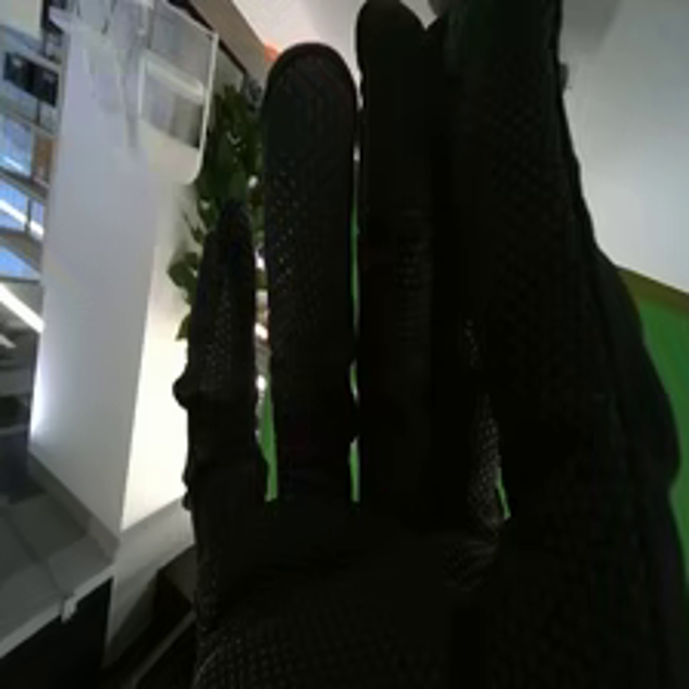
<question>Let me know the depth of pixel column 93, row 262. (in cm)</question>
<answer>It's roughly 271 centimetres from the lens.</answer>
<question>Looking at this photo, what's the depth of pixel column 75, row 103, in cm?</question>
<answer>It's about 269 centimetres away.</answer>
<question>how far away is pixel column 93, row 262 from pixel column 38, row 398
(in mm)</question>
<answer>It comes to 904 millimetres.</answer>
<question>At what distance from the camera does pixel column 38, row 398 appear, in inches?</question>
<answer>It's roughly 115 inches from the lens.</answer>
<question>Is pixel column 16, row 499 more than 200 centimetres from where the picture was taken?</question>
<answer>Yes</answer>
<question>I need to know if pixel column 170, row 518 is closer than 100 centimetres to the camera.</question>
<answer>No</answer>
